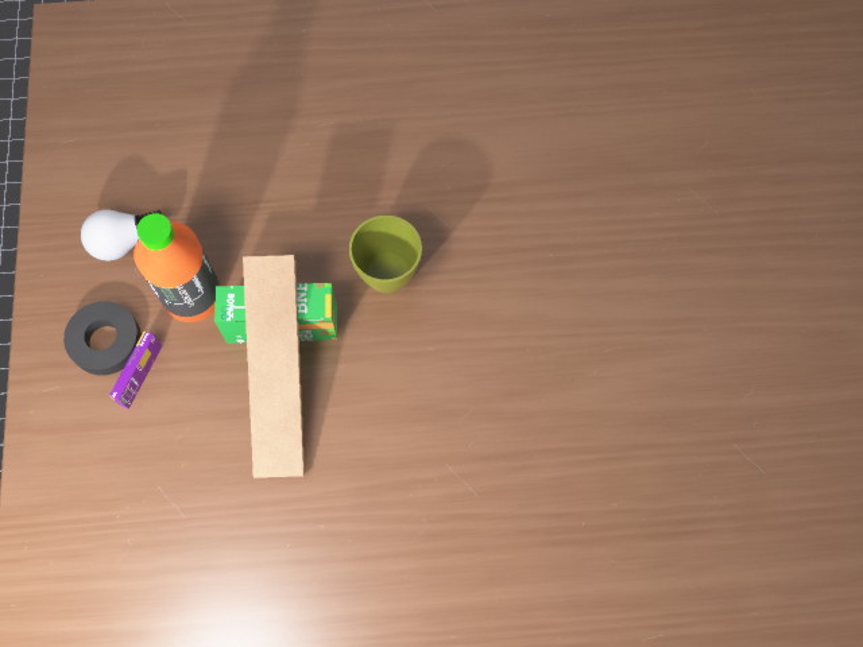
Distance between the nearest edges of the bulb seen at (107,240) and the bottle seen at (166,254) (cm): 3.3
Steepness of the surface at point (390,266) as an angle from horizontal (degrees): 0
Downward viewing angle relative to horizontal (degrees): 70
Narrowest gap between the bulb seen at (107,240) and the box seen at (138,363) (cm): 9.2
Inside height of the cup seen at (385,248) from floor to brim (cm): 5.9
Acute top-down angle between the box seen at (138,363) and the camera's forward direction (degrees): 23
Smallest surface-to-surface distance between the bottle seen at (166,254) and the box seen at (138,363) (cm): 3.1
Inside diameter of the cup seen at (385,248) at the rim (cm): 6.6
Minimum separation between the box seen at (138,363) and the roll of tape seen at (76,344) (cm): 0.9
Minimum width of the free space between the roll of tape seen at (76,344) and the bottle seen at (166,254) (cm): 3.1
